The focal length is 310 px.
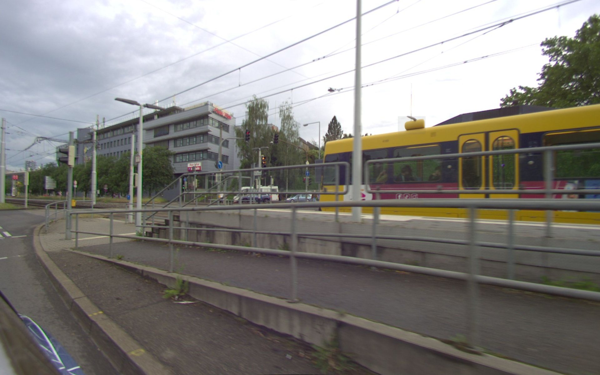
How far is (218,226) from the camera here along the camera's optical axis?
21.9 feet

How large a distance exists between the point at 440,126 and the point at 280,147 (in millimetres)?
46525

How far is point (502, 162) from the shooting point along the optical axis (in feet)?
26.7

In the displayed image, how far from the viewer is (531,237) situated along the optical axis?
3.11m

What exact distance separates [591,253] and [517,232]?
560 millimetres

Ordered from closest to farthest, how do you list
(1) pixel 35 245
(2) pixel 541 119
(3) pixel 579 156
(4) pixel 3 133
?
(3) pixel 579 156 → (2) pixel 541 119 → (1) pixel 35 245 → (4) pixel 3 133

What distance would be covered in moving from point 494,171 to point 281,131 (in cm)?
4989

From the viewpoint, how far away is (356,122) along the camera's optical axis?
4.57 m

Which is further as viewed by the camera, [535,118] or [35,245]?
[35,245]

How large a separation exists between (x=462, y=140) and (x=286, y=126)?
157ft

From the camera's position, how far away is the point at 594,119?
7002 mm

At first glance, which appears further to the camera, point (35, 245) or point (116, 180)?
point (116, 180)

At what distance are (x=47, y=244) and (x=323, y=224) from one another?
838 centimetres

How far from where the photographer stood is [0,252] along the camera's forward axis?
765 centimetres

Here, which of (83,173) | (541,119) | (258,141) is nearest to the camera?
(541,119)

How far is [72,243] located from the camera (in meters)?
8.82

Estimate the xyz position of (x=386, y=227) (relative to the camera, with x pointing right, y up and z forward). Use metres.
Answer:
(1.21, -0.52, 4.13)

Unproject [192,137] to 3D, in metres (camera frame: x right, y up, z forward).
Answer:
(-22.15, 10.39, 67.49)

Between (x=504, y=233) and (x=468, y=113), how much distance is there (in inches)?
273

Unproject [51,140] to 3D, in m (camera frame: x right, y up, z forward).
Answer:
(-27.32, 4.97, 34.92)

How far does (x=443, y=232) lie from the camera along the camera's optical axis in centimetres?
365

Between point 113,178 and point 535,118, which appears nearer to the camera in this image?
point 535,118

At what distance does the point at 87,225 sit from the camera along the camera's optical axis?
1335cm
